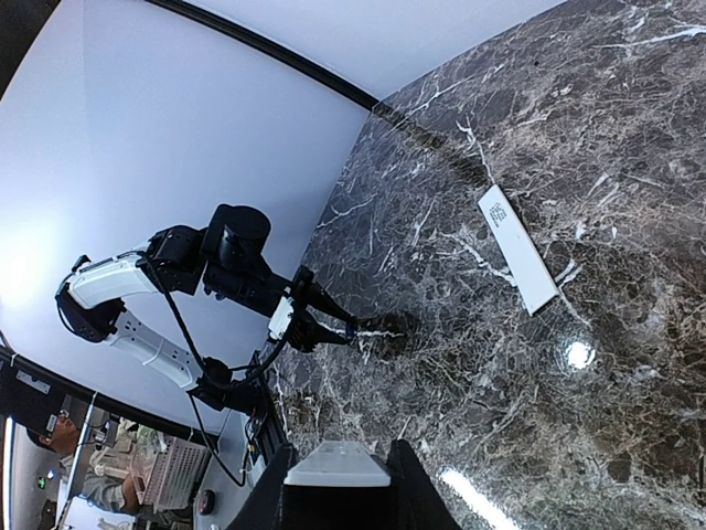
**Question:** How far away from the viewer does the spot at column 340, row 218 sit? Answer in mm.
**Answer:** Estimated at 767 millimeters.

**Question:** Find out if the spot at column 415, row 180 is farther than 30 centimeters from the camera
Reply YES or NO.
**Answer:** YES

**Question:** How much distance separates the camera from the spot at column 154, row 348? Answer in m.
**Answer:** Somewhere near 0.604 meters.

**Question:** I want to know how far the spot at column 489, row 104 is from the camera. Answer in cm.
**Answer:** Depth: 42.6 centimeters.

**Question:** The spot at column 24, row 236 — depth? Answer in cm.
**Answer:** Depth: 71.2 centimeters.

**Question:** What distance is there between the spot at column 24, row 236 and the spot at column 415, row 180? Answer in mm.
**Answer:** About 919 millimeters apart.

